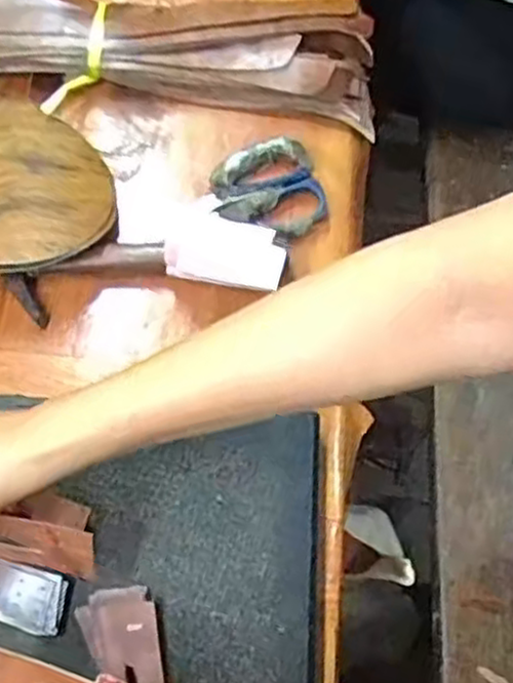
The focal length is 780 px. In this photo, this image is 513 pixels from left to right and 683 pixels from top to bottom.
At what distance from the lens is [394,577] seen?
72.2 cm

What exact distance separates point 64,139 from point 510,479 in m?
0.56

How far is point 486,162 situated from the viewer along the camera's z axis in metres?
0.95

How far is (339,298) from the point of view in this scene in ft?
1.16

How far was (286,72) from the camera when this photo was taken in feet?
2.07

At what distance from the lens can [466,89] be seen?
96.9 centimetres

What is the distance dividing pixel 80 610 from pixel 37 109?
1.295 ft

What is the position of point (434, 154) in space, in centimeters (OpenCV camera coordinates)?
(21.5, -22.6, 95.6)

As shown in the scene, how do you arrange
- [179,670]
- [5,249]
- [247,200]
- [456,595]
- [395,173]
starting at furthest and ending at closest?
[395,173] > [456,595] > [247,200] > [5,249] > [179,670]

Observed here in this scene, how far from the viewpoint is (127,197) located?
62.0cm

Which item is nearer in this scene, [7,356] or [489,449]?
[7,356]

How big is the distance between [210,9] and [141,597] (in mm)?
456

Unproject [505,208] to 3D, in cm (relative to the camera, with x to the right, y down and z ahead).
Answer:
(10.4, -5.5, 32.9)

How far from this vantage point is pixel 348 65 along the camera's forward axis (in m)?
0.66

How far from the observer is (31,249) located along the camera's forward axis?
21.24 inches

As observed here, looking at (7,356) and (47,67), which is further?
(47,67)

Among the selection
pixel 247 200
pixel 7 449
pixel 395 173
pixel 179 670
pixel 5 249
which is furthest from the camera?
pixel 395 173

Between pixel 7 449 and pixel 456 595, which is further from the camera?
pixel 456 595

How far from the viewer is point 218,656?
1.546 feet

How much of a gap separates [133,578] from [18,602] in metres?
0.07

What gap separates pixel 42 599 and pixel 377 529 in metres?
0.41

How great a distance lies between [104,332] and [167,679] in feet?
0.82

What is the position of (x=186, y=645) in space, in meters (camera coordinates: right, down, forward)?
(-0.044, 0.188, 0.471)
